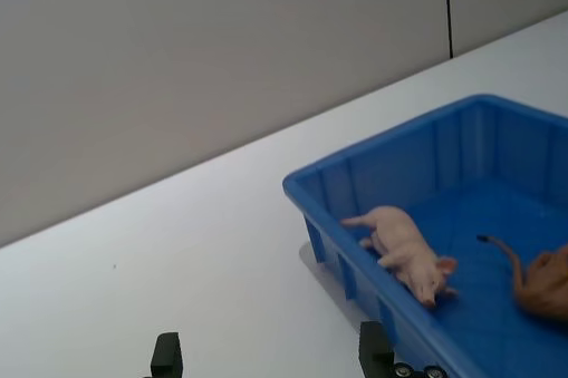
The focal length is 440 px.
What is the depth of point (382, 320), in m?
0.241
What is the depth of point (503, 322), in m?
0.243
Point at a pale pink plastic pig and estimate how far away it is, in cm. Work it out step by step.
Pixel: (396, 239)
Edge pixels: (367, 214), (451, 294)
Size in pixels = sqrt((451 - 367)^2 + (294 - 214)^2) = 116 px
True size ≈ 7.3 cm
Distance = focal length * true size / size in pixels = 440 * 7.3 / 116 = 27.7 cm
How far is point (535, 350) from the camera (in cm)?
22.5
